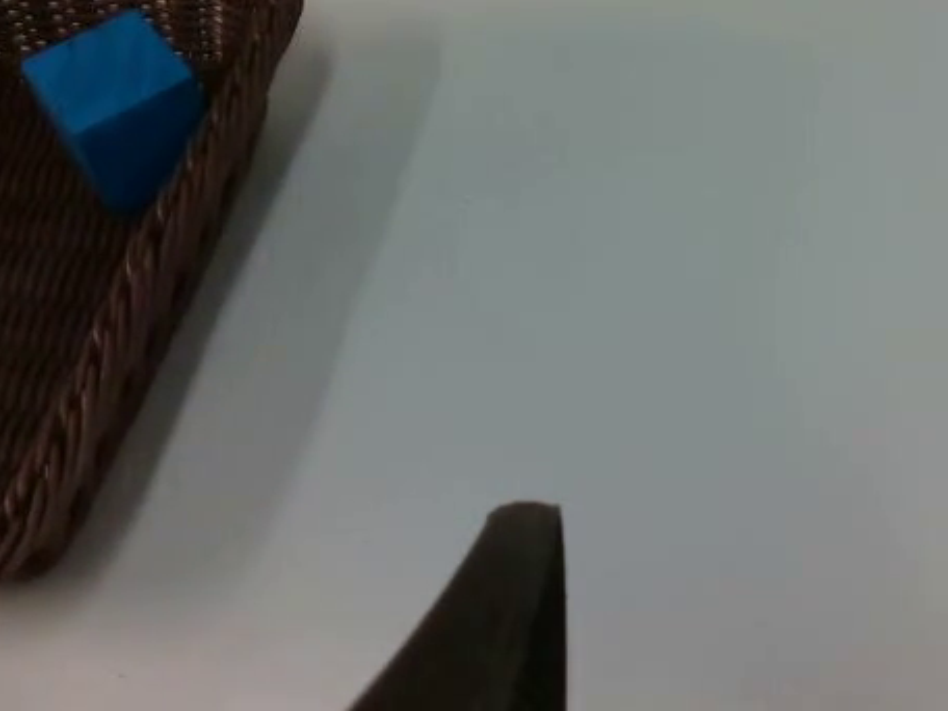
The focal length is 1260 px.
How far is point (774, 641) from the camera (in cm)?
39.8
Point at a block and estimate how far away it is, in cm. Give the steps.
Position in the image: (113, 107)
Edge pixels: (68, 144), (193, 69)
Size in the image = √((193 - 68)² + (144 - 69)²) = 146 px
Real size ≈ 5.3 cm
Distance = focal length · real size / size in the image = 1260 · 5.3 / 146 = 45.7 cm
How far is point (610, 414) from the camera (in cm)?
45.5
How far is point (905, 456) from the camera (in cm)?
43.7
